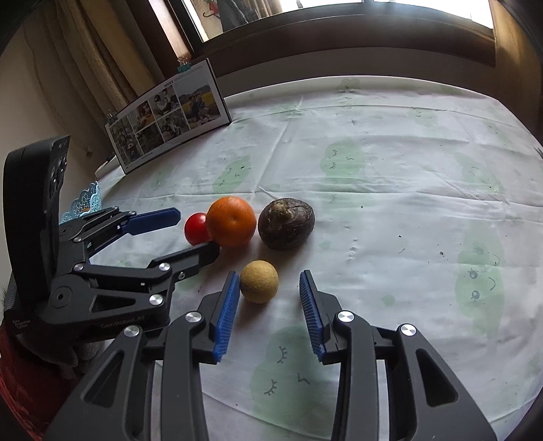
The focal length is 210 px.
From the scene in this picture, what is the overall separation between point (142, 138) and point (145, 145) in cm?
1.8

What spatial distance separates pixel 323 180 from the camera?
0.19 m

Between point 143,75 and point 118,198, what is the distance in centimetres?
64.8

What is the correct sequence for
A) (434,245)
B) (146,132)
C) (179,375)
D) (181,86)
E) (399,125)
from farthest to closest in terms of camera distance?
(146,132) → (181,86) → (399,125) → (434,245) → (179,375)

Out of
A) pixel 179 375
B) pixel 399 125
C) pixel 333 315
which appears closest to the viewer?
pixel 179 375

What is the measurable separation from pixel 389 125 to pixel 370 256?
7.21 inches

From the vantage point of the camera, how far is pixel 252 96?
15.37 inches

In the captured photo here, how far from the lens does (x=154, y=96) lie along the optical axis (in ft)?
1.08

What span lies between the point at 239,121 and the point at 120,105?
0.70 m

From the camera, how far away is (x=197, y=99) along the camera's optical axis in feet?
1.11

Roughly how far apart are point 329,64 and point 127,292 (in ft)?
2.33

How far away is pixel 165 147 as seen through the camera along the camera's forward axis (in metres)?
0.39

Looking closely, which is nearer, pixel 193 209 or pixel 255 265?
pixel 255 265

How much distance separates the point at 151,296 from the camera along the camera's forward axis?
9.0 centimetres

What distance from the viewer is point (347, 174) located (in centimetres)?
18.3

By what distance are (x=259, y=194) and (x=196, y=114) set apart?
0.885ft

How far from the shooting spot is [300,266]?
14.0cm

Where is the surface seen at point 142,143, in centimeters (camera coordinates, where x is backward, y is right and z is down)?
(-38.1, -28.2, -17.0)

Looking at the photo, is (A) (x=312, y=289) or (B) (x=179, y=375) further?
(A) (x=312, y=289)

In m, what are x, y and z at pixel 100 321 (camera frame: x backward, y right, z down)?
(-0.069, -0.083, 0.049)

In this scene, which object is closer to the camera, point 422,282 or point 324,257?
point 422,282

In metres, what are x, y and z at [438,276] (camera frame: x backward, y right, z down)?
(-0.100, 0.106, 0.035)

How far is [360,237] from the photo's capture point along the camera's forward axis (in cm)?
13.9
